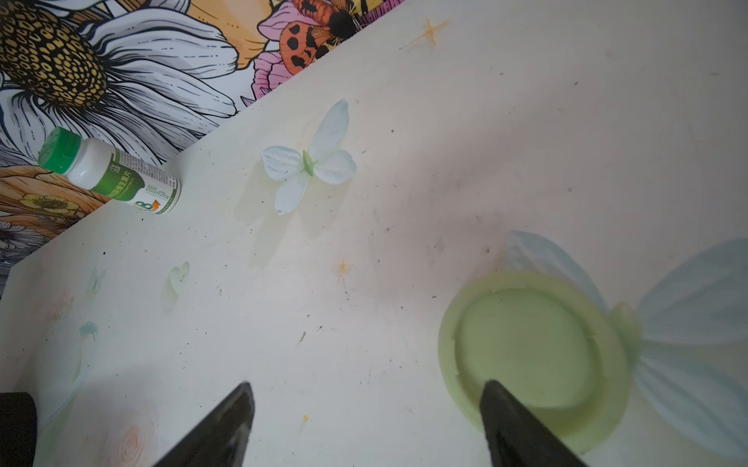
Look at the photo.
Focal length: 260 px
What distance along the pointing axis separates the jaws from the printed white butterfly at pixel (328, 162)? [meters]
Estimated 0.179 m.
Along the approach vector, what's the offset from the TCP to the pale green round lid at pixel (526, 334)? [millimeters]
About 40 mm.
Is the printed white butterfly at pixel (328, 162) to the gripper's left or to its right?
Left.
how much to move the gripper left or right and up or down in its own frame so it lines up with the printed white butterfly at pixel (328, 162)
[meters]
In the tool frame, pointing the fingers straight at the printed white butterfly at pixel (328, 162) calls for a shift of 0.037 m to the left and 0.044 m up.
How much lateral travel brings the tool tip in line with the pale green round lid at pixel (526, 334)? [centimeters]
8.2 cm to the right, approximately.
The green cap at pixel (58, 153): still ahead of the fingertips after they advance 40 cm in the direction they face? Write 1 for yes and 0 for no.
0
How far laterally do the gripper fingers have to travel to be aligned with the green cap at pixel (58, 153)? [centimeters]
For the green cap at pixel (58, 153): 28.8 cm to the left.
